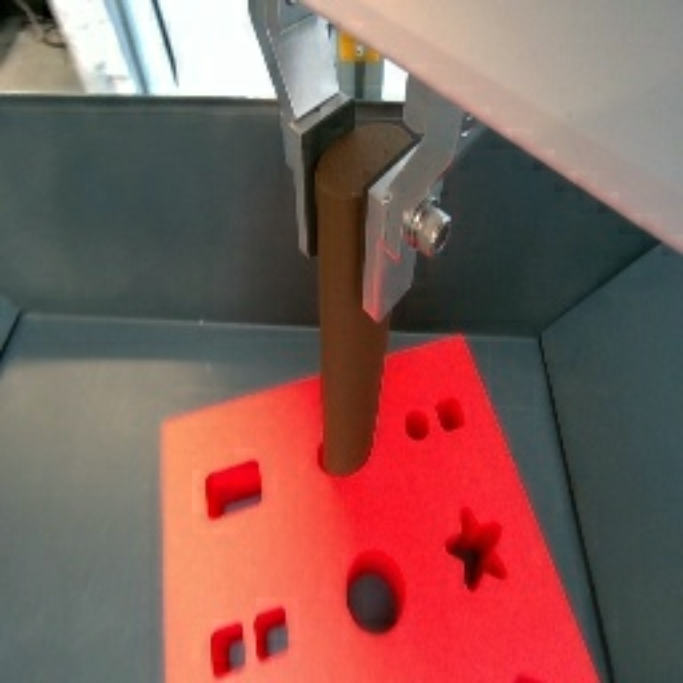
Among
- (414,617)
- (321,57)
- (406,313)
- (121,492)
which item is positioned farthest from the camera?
(406,313)

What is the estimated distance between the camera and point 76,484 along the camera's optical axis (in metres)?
0.323

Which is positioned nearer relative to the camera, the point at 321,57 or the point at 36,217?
the point at 321,57

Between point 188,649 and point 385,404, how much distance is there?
0.167 m

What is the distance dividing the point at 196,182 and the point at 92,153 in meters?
0.077

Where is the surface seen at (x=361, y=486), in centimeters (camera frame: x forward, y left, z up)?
(27.2, -1.8, -7.1)

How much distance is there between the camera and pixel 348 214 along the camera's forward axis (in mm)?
130

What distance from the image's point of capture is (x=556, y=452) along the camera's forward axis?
33.6 centimetres

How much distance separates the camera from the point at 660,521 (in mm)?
269

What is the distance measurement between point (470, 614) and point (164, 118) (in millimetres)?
312

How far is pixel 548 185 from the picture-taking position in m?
0.303

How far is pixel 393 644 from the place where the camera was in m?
0.232

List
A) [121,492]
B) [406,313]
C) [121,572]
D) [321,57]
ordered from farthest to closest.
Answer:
[406,313] > [121,492] > [121,572] > [321,57]

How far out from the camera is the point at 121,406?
1.156 feet

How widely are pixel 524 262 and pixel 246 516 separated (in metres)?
0.260

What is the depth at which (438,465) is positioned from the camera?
0.278 m

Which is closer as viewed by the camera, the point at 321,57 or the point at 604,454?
the point at 321,57

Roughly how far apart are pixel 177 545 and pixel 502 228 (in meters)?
0.288

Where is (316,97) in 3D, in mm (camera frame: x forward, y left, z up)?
(131, 6, 58)

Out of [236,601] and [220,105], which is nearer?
[236,601]

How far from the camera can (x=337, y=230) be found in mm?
134

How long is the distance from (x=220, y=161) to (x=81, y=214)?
0.128 m

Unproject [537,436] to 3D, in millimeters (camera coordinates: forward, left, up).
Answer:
(341, -168, -59)
